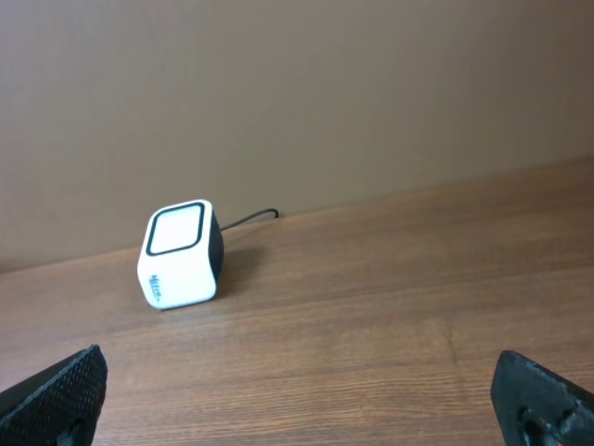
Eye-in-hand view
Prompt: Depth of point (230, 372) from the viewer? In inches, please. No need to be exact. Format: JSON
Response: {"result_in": 14}

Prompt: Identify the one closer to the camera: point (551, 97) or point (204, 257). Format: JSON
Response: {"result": "point (204, 257)"}

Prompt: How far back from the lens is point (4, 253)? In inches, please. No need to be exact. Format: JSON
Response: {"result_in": 29}

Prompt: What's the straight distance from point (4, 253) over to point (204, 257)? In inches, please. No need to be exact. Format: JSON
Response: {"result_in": 20}

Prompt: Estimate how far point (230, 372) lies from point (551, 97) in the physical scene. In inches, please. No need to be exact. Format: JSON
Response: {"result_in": 21}

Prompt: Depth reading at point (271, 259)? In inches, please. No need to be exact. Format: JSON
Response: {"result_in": 21}

